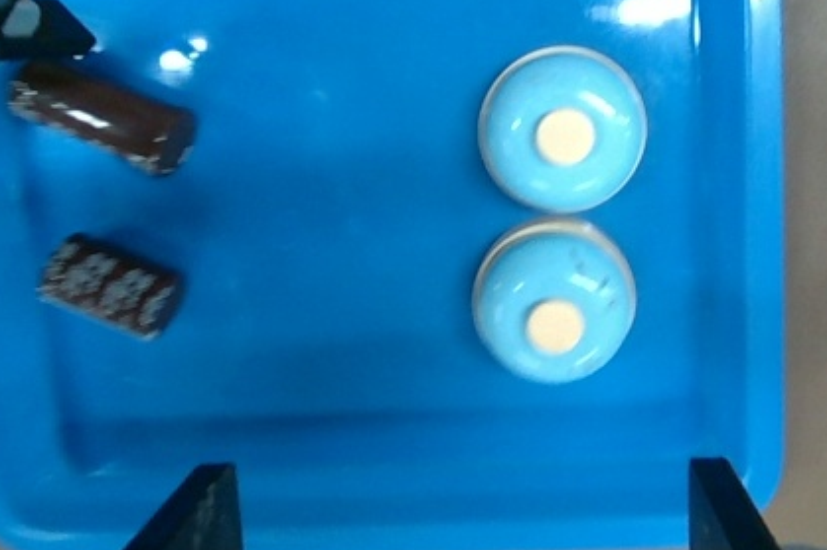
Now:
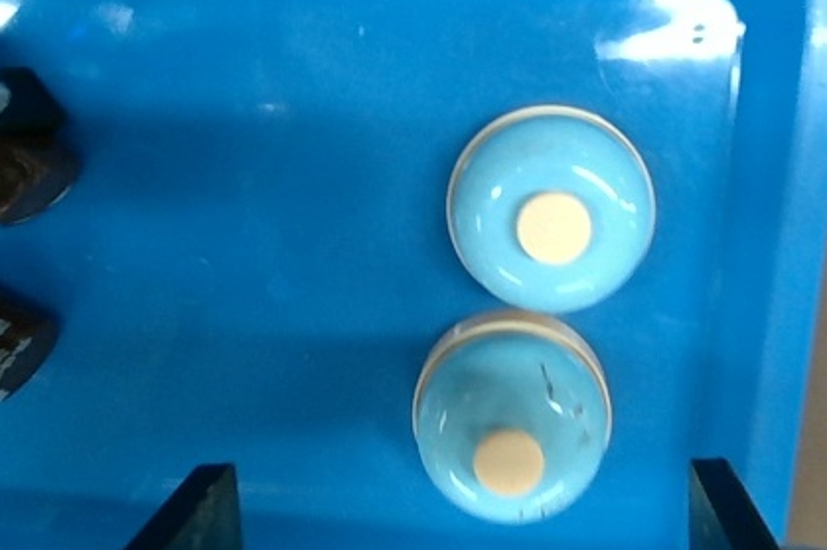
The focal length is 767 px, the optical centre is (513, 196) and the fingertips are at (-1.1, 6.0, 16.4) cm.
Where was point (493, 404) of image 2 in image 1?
[537, 286]
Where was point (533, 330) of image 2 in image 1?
[561, 228]
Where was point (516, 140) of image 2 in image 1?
[527, 76]
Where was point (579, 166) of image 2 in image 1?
[579, 89]
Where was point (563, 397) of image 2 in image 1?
[591, 272]
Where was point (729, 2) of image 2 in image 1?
out of view
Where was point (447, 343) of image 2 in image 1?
[494, 251]
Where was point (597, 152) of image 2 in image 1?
[593, 77]
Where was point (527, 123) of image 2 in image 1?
[535, 62]
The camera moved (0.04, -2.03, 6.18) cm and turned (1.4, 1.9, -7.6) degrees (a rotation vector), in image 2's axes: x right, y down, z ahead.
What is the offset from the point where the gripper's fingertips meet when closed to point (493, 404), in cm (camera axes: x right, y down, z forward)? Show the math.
In image 1: (537, 286)
Lens distortion: small
Corrected for the turn = (537, 286) rotated by (-1.4, -1.9, 7.6) degrees = (498, 306)
Shift in y = 306 - 404 = -98 px
Pixels from centre = 306 - 196 = 110 px
Depth = (focal length · move down - pixels from centre · move ahead) / shift = (767 · (-2.03) - 110 · 6.18) / (-98) = (-1557.01 - 679.8) / (-98) = -2236.81 / (-98) = 22.8 cm
Right of the camera = (x - centre x) · depth / focal length = (493 - 513) · 22.8 / 767 = -0.6 cm
Down from the camera = (y - centre y) · depth / focal length = (404 - 196) · 22.8 / 767 = 6.2 cm
From the fingertips = (right, down, depth) - fingertips = (-0.6, 6.2, 22.8) - (-1.1, 6.0, 16.4) = (0.5, 0.2, 6.4) cm
Is that point where the fingertips would close? no
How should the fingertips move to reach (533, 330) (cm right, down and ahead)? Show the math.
In image 1: (561, 228)
Lens distortion: small
Corrected for the turn = (561, 228) rotated by (-1.4, -1.9, 7.6) degrees = (530, 251)
Shift in y = 251 - 330 = -79 px
Pixels from centre = 251 - 196 = 55 px
Depth = (focal length · move down - pixels from centre · move ahead) / shift = (767 · (-2.03) - 55 · 6.18) / (-79) = (-1557.01 - 339.9) / (-79) = -1896.91 / (-79) = 24.0 cm
Right of the camera = (x - centre x) · depth / focal length = (533 - 513) · 24.0 / 767 = 0.6 cm
Down from the camera = (y - centre y) · depth / focal length = (330 - 196) · 24.0 / 767 = 4.2 cm
From the fingertips = (right, down, depth) - fingertips = (0.6, 4.2, 24.0) - (-1.1, 6.0, 16.4) = (1.7, -1.8, 7.6) cm
Is that point where the fingertips would close? no
